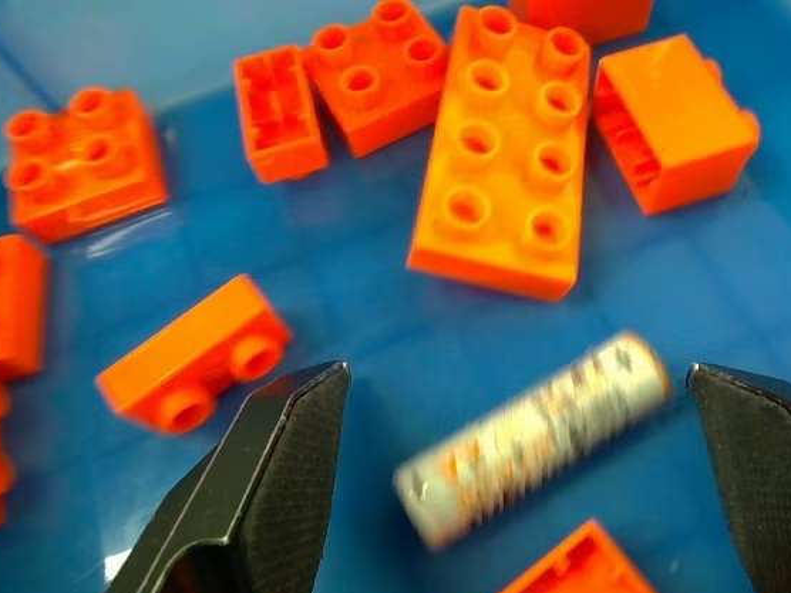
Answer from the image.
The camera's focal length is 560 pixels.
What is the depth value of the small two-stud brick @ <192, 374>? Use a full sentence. In camera coordinates, the small two-stud brick @ <192, 374> has a depth of 10.3 cm.
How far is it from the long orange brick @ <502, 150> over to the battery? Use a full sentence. Measured in 3D, the distance from the long orange brick @ <502, 150> to the battery is 5.8 cm.
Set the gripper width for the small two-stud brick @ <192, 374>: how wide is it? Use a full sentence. The true width of the small two-stud brick @ <192, 374> is 1.7 cm.
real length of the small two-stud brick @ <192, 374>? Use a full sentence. Measured along its longest side, the small two-stud brick @ <192, 374> is about 3.2 cm.
